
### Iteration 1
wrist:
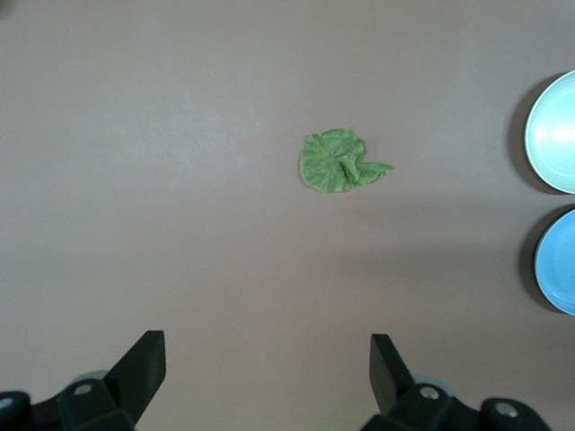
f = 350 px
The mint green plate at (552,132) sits 0.567 metres from the camera.

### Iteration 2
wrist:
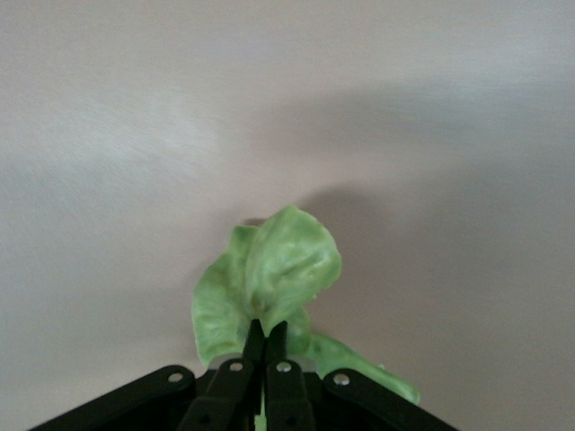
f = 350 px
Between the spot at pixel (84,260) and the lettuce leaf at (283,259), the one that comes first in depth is the lettuce leaf at (283,259).

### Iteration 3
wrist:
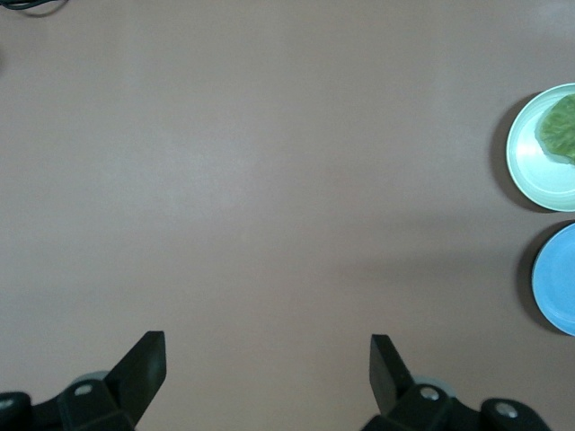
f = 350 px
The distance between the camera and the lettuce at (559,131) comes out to 0.558 metres.

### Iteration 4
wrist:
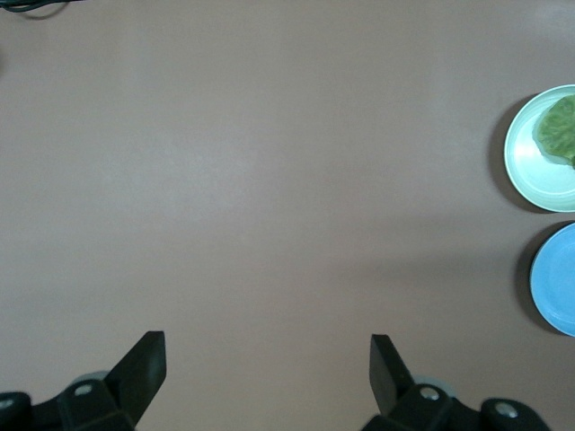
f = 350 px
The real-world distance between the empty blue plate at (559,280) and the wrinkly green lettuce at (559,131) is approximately 0.244 metres.
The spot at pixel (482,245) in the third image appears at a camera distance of 0.581 metres.
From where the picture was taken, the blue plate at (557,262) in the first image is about 0.586 metres away.
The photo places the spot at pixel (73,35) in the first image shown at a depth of 0.574 metres.
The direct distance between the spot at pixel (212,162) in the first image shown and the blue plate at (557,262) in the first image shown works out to 0.611 metres.
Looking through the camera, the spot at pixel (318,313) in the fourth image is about 0.603 metres away.
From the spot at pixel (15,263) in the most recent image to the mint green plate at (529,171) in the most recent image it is 0.906 metres.
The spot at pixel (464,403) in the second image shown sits 0.211 metres from the camera.
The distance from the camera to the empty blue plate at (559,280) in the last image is 0.569 metres.
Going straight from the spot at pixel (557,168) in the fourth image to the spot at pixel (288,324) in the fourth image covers 0.518 metres.
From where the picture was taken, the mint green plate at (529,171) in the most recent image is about 0.568 metres away.
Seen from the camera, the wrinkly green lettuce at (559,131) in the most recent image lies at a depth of 0.560 metres.
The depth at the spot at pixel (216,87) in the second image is 0.172 metres.
